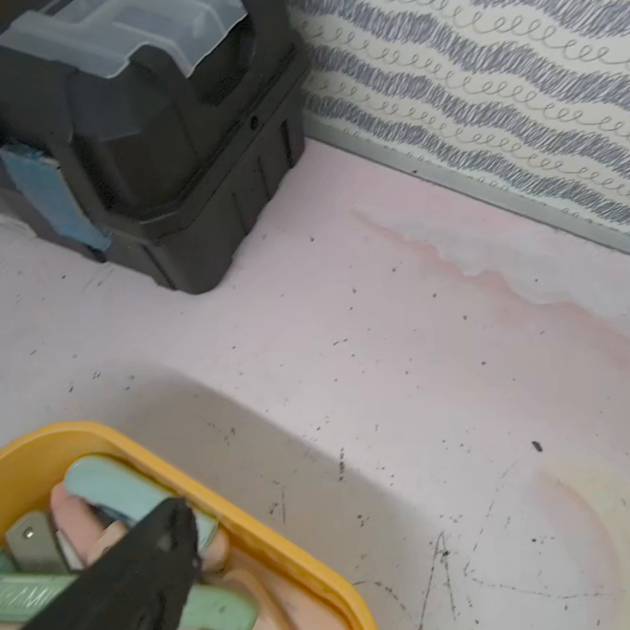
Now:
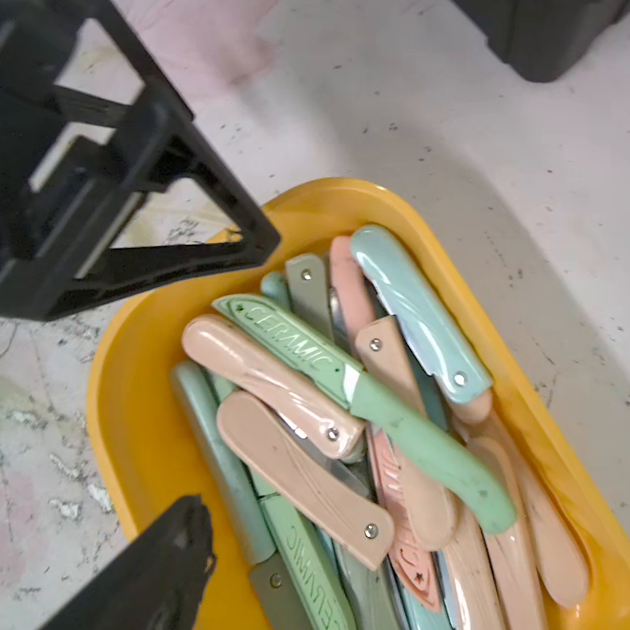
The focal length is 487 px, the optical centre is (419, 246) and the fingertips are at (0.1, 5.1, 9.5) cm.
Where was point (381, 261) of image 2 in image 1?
[98, 482]
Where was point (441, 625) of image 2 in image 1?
out of view
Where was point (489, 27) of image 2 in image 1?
[152, 273]
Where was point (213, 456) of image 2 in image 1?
out of view
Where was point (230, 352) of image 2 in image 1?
out of view
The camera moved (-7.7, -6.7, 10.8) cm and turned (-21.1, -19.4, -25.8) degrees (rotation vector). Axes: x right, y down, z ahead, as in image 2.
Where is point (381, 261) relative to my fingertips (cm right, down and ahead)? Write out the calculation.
In image 1: (98, 482)
Lens distortion: small
With the camera's turn undone = (98, 482) rotated by (21.1, 19.4, 25.8) degrees = (286, 176)
Parallax in x = 286 − 381 = -95 px
Pixels from centre = 286 − 419 = -133 px
Depth = (focal length × move right − pixels from centre × move ahead) / parallax = (487 × (-7.7) − (-133) × 10.8) / (-95) = (-3749.9 − (-1436.4)) / (-95) = -2313.5 / (-95) = 24.4 cm
Right of the camera = (x − centre x) × depth / focal length = (381 − 419) × 24.4 / 487 = -1.9 cm
Down from the camera = (y − centre y) × depth / focal length = (261 − 246) × 24.4 / 487 = 0.8 cm
Offset = (right, down, depth) − fingertips = (-1.9, 0.8, 24.4) − (0.1, 5.1, 9.5) = (-2.0, -4.3, 14.9) cm
Between the fingers? no
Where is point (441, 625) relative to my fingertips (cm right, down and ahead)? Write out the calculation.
In image 1: out of view, so can't triangulate
Depth ≈ 22.2 cm
Right of the camera ≈ 1.0 cm
Down from the camera ≈ 16.2 cm
Offset = (right, down, depth) − fingertips = (1.0, 16.2, 22.2) − (0.1, 5.1, 9.5) = (0.9, 11.1, 12.7) cm
Between the fingers? no
